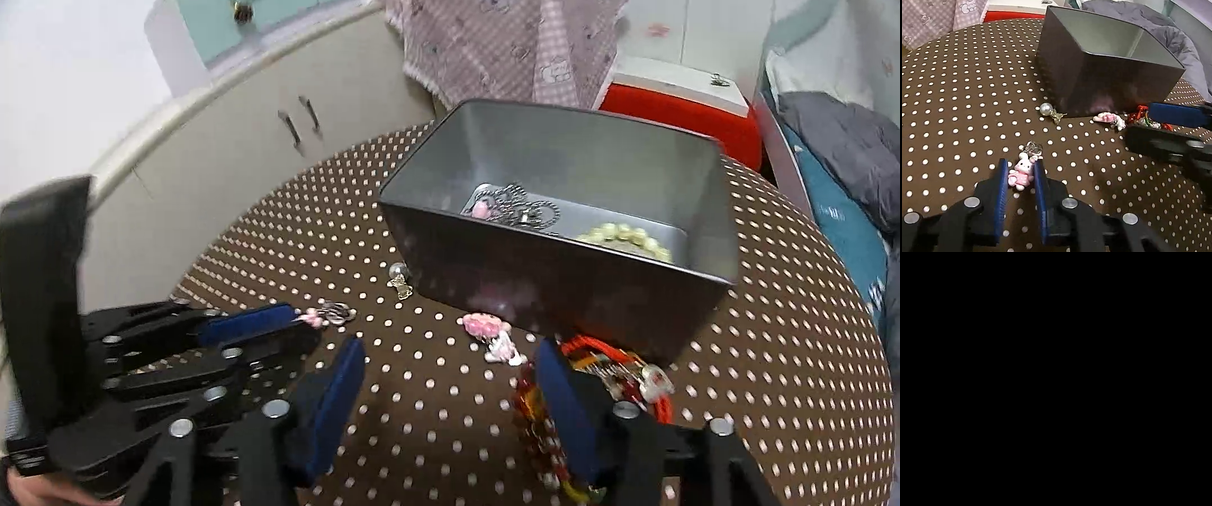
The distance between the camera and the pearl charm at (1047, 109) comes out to 17 centimeters.
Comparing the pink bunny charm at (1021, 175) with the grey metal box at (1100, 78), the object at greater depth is the grey metal box.
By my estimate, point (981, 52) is 20 centimeters from the camera.
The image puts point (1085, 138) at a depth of 17 centimeters.
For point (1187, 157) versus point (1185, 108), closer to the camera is point (1187, 157).
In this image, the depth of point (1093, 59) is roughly 13 centimeters.
